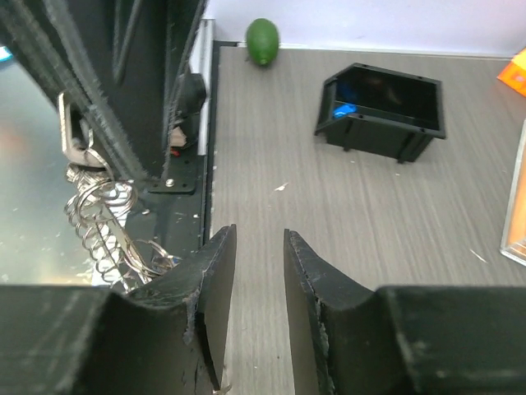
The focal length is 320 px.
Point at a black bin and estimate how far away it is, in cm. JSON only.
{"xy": [382, 111], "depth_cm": 56.3}
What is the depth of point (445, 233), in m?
0.458
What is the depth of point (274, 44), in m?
0.570
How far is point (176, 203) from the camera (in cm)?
44.8
